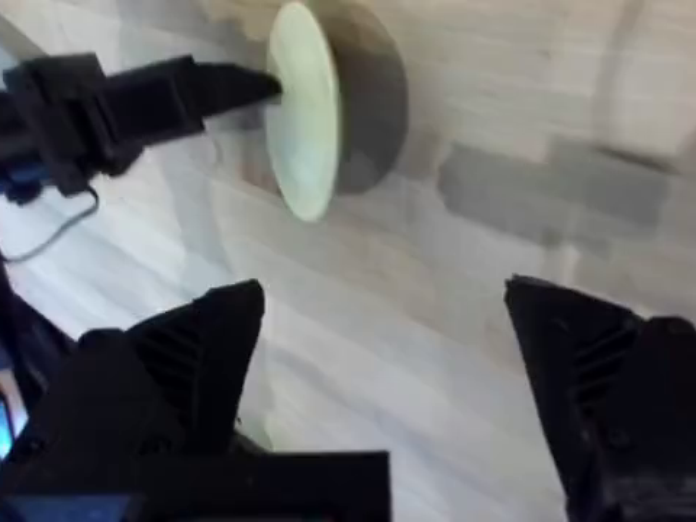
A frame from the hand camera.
The depth of the point at (419, 431) is 15 inches.
From the viewpoint of this photo, the point at (605, 42) is 8 inches away.
From where the picture was taken, the point at (419, 184) is about 12 inches away.
From the lens, the point at (106, 312) is about 26 inches away.
The real-world distance between the point at (419, 184) and the point at (58, 155) is approximately 7 inches.
The Euclidean distance from the point at (605, 42) to the point at (106, 312) measures 25 inches.
